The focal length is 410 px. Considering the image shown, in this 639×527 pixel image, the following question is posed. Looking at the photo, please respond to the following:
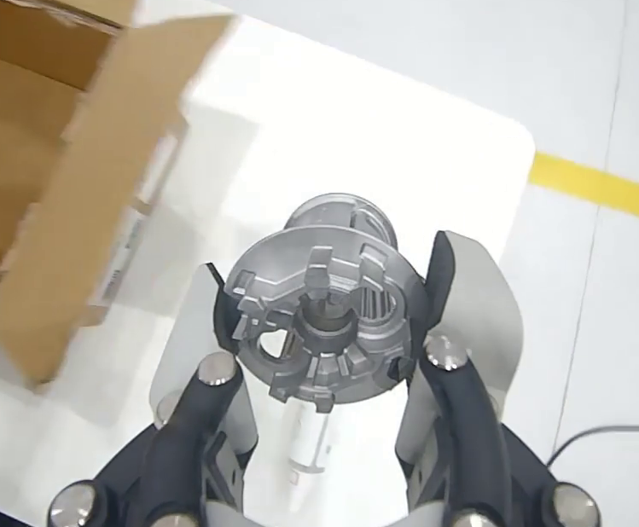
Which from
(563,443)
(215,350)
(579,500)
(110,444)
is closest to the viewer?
(579,500)

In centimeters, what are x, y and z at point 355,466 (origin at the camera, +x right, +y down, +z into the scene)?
(3.4, 20.5, 41.9)

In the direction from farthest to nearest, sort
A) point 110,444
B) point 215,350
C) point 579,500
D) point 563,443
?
1. point 563,443
2. point 110,444
3. point 215,350
4. point 579,500

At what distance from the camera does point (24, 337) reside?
0.239m

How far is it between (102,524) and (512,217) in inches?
18.35

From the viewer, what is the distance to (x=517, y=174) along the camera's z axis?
45.7 centimetres

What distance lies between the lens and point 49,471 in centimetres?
41.5

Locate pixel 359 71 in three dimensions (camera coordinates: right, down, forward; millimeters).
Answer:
(44, -222, 467)

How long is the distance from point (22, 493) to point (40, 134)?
1.185 feet

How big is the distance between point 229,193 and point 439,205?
9.11 inches

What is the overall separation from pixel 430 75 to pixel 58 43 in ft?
3.078

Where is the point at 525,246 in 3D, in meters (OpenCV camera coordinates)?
(0.528, -0.034, 1.029)

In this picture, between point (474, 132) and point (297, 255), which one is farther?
point (474, 132)

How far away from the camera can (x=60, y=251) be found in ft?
0.792

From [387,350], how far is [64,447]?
0.442 meters

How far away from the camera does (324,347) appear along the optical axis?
0.111 m

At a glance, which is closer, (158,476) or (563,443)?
(158,476)

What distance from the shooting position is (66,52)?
1.184 ft

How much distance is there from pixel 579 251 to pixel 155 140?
111.6cm

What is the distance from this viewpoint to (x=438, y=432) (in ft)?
0.243

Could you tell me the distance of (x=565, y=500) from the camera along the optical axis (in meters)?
0.066

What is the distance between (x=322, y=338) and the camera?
11.2cm
